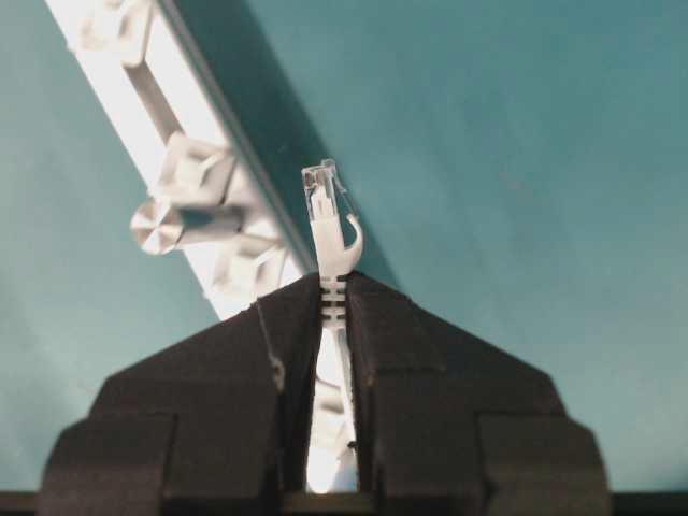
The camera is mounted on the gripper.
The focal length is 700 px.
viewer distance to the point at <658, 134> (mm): 224
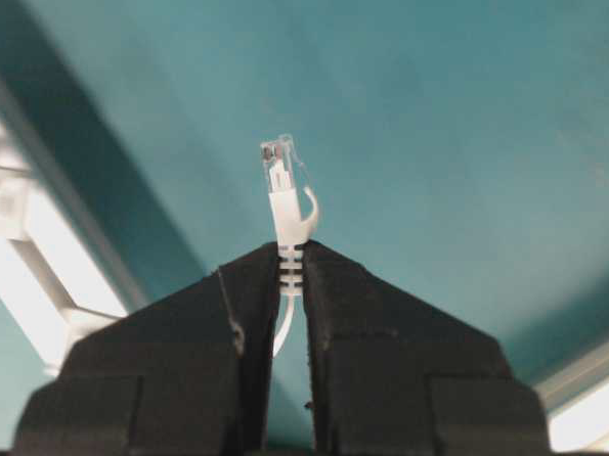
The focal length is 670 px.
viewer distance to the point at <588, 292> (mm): 241
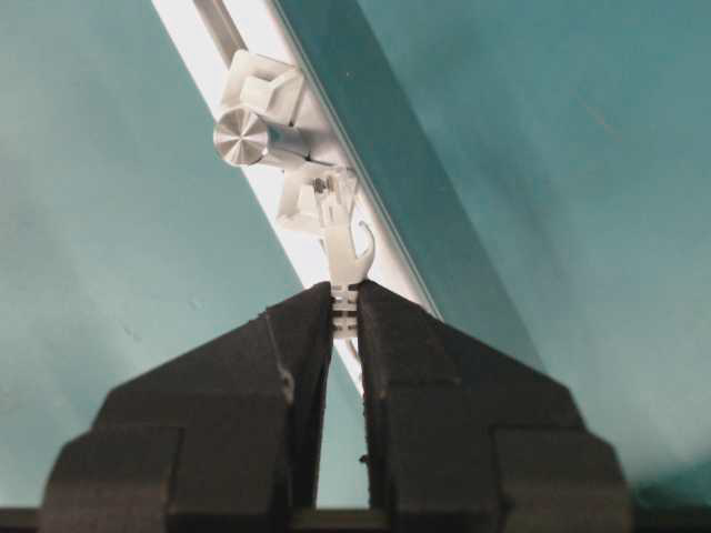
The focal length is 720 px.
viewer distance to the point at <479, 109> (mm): 225
